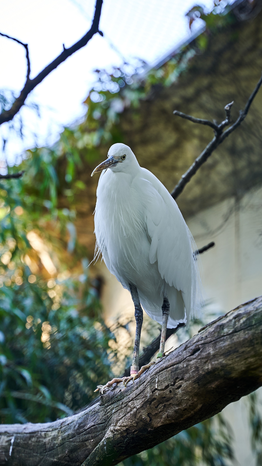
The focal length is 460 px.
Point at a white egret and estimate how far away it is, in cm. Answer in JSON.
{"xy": [145, 244], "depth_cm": 79.2}
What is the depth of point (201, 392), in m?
0.545
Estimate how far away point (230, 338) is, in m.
0.516
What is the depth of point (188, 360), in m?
0.559
